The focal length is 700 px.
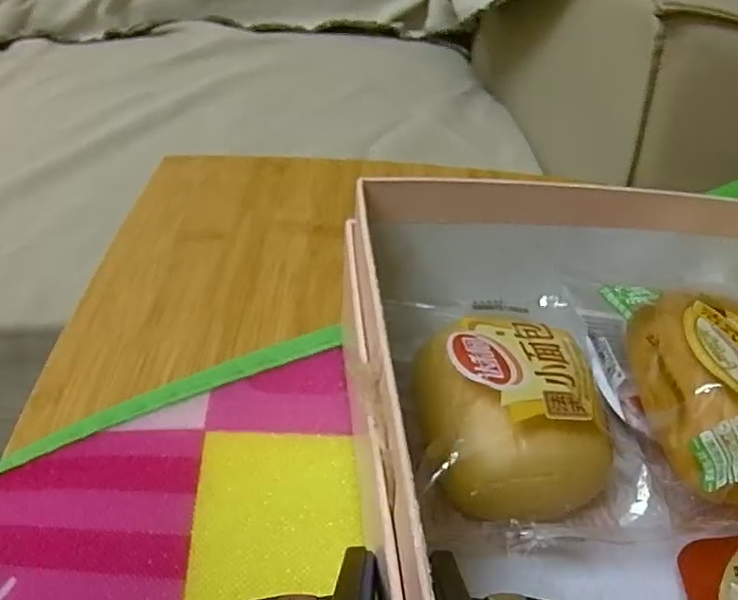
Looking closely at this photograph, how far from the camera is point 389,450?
0.136 m

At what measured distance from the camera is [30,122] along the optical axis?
0.596 metres

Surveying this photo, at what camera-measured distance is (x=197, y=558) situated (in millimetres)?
178

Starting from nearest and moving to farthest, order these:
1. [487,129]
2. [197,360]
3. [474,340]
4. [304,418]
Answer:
1. [474,340]
2. [304,418]
3. [197,360]
4. [487,129]

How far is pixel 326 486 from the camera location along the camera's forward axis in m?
0.204

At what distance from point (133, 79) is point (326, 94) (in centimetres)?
20.3

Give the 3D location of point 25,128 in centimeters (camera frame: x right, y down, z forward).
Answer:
(-31.5, -16.6, 58.7)

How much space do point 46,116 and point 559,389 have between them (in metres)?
0.589

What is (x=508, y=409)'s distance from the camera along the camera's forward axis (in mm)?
180

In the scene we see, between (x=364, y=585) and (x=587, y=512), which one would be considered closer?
(x=364, y=585)

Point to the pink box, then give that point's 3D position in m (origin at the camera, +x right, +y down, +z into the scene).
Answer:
(579,203), at (0.070, -0.033, 0.228)

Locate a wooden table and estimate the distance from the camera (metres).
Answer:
[222, 247], 0.322 metres

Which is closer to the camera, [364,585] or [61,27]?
[364,585]

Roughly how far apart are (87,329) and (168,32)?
679 millimetres

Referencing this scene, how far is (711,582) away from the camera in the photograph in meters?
0.163

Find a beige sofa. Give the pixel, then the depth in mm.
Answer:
[14,152], 549 mm

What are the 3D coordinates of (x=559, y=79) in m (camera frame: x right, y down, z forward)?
(0.144, -0.173, 0.515)

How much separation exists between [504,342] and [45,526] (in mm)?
142

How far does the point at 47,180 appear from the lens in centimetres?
51.3

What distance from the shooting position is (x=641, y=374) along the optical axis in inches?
7.68
